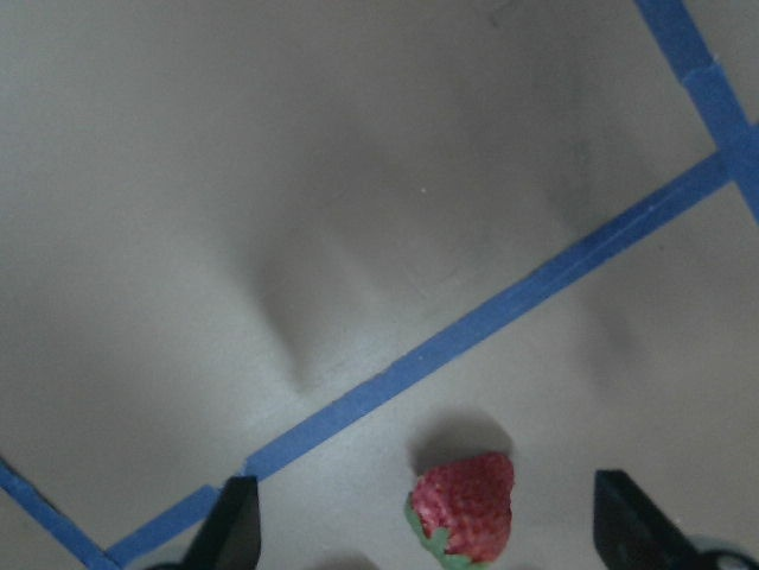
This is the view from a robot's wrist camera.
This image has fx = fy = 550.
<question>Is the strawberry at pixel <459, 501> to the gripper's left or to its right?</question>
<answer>right</answer>
